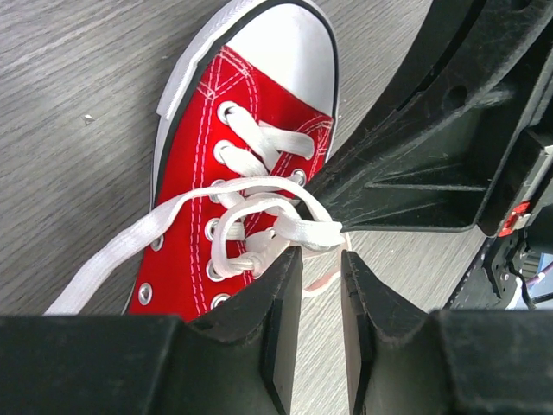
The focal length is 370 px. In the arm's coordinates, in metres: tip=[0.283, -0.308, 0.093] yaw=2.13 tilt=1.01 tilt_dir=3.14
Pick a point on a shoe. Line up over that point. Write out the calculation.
Shoe: at (193, 173)
Spot straight below the gripper: (228, 233)
Offset right in the image ≈ -0.039 m
Offset up in the image ≈ 0.032 m
Image right, in the arm's axes = (cos(yaw), sin(yaw)) = (cos(2.13), sin(2.13)) = (-0.531, 0.848)
Image up, in the arm's axes = (-sin(yaw), cos(yaw)) = (-0.848, -0.531)
Move = offset right · image right + offset up · image up = -0.039 · (-0.531, 0.848) + 0.032 · (-0.848, -0.531) = (-0.006, -0.050) m
Target = tip + move = (0.283, -0.308) + (-0.006, -0.050) = (0.277, -0.358) m
Distance to move = √((-0.006)² + (-0.050)²) = 0.050 m
Lined up already (within 0.02 m)? 0.050 ≥ 0.02, so no
